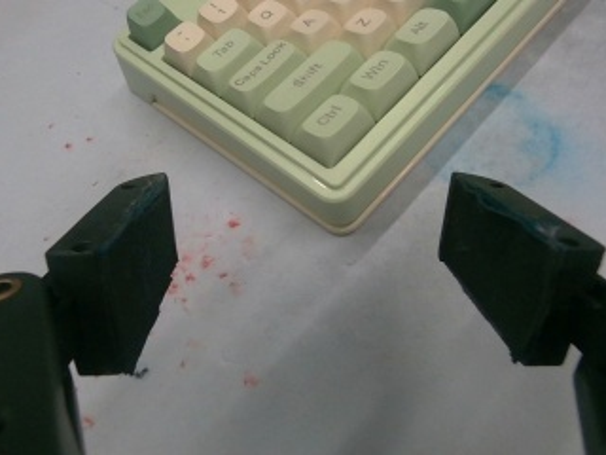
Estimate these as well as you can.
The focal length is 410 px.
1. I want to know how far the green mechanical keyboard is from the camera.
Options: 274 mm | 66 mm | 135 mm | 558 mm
135 mm
